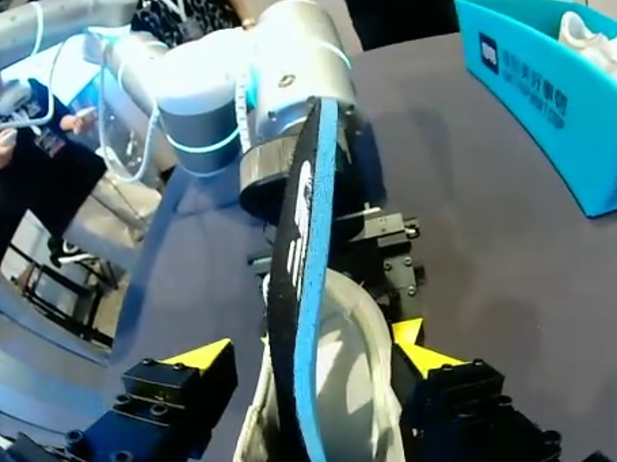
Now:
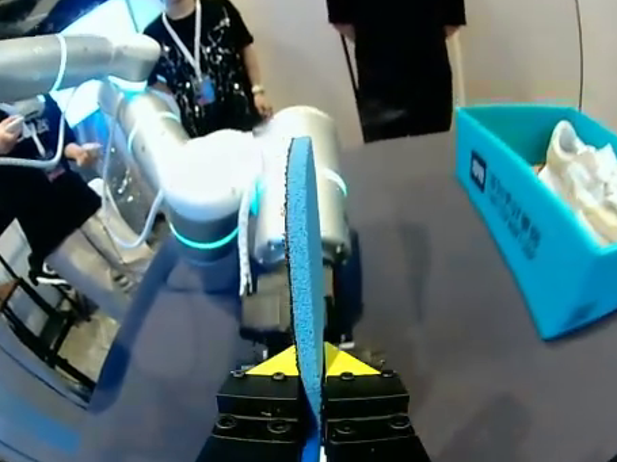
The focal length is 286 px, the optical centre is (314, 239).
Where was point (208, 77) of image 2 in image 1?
[194, 20]
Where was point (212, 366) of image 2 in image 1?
[227, 281]
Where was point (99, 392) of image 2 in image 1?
[119, 340]
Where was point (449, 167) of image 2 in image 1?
[457, 59]
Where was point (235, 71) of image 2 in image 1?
[221, 9]
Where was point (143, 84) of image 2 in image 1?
[126, 28]
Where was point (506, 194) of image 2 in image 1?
[522, 67]
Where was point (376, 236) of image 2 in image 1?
[389, 125]
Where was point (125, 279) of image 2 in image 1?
[143, 234]
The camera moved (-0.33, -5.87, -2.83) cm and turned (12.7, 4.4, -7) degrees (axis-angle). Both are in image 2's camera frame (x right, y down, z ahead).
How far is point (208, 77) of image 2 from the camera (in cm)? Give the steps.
In image 1: (194, 20)
Lens distortion: too large to triangulate
Depth by eye: about 92.7 cm
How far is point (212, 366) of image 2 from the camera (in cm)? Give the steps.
In image 1: (227, 281)
Lens distortion: too large to triangulate
Depth by eye: about 32.8 cm
